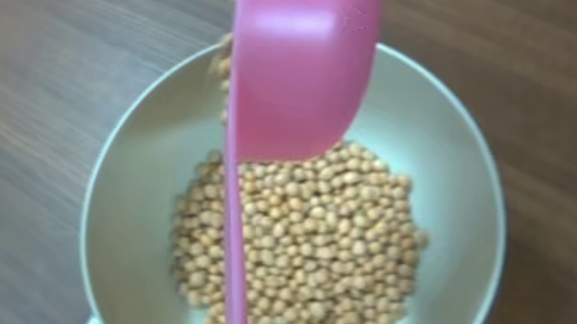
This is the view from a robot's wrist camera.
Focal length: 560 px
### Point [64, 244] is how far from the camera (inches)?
about 13.3 in

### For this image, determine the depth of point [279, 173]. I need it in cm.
about 27.4 cm

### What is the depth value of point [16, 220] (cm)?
about 34.9 cm

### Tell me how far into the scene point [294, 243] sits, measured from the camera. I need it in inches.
about 10.3 in

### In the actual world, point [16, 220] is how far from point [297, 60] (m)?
about 0.311 m

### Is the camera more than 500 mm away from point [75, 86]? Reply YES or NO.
NO

